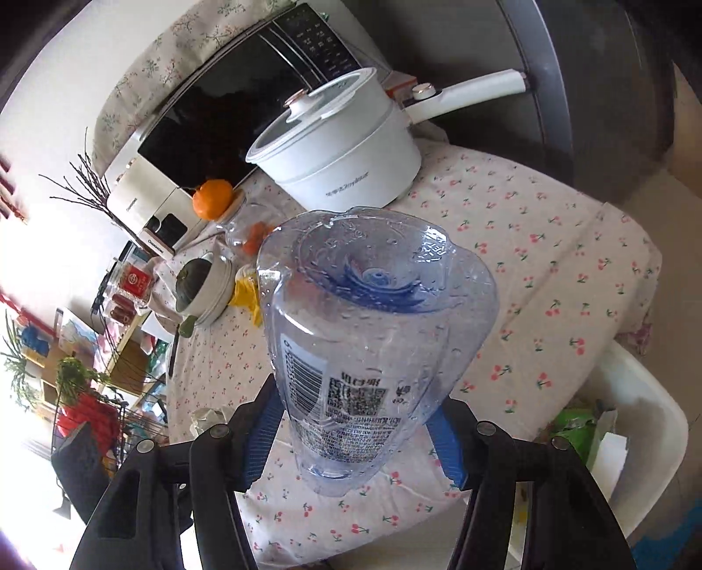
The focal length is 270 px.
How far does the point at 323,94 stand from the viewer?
1.036 ft

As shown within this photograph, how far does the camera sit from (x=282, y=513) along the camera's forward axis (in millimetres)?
240

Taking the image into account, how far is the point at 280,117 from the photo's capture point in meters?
0.386

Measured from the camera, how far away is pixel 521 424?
17.3 centimetres

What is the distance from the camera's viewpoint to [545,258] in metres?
0.218

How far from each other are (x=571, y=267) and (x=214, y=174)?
2.043 ft

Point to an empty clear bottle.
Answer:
(373, 333)

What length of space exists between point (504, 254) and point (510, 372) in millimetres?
126

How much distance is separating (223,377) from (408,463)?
34.8 cm

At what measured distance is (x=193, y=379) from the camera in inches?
18.84

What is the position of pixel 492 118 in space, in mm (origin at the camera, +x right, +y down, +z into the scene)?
(294, -401, 408)

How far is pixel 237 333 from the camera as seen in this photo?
1.512 feet

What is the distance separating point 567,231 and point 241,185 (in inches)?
24.51

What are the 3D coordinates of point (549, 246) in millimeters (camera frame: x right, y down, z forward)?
(203, -64, 219)

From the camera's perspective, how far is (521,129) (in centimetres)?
35.4

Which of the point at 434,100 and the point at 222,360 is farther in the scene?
the point at 222,360

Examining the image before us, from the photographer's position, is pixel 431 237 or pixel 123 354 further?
pixel 123 354

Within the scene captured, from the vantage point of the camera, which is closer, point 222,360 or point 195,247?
point 222,360
